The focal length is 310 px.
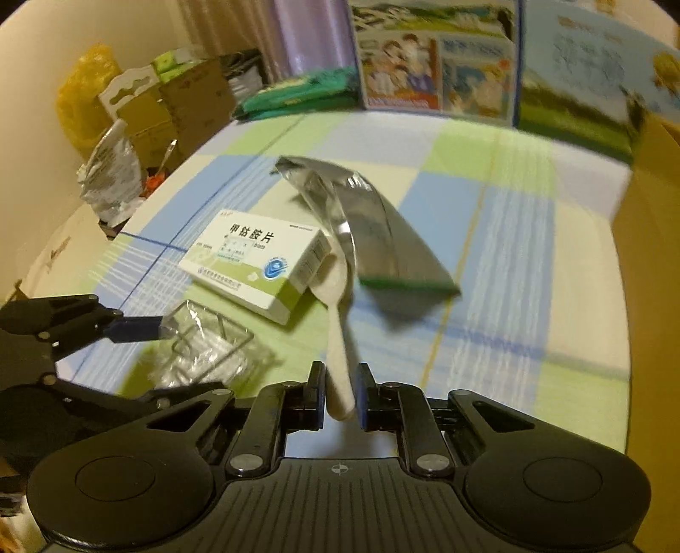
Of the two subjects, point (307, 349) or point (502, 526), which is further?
point (307, 349)

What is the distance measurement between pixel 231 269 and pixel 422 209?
0.566 ft

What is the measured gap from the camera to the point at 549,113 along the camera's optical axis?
29.2 cm

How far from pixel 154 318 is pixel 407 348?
17.6 cm

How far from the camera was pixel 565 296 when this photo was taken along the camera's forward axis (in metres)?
0.196

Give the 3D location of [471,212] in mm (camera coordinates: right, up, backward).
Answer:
(120, 74, -263)

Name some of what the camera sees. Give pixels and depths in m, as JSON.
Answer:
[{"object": "silver foil bag", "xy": [374, 238], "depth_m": 0.192}, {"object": "medicine box", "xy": [259, 264], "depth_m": 0.226}]

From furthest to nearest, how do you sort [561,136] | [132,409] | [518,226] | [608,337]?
[561,136] > [518,226] > [608,337] > [132,409]

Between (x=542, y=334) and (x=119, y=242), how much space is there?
1.536ft

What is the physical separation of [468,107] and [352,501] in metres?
0.450

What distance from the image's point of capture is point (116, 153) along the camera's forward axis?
796 millimetres

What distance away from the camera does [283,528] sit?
3.8 cm

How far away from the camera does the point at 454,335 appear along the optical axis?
200mm

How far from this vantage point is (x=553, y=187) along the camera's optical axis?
26.5 centimetres

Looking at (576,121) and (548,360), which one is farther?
(576,121)

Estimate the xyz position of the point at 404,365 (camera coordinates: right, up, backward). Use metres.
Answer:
(0.042, -0.045, -0.195)

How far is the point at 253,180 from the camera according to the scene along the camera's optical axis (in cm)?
35.4

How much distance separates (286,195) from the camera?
0.321 metres
